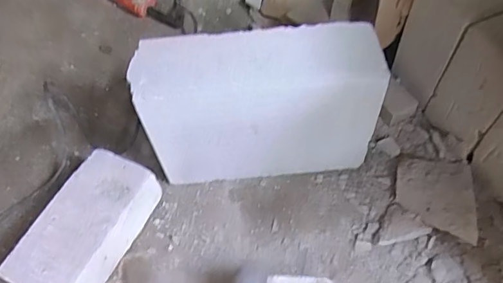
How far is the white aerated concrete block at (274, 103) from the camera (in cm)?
58.7
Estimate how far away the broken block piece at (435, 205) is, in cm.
59.8
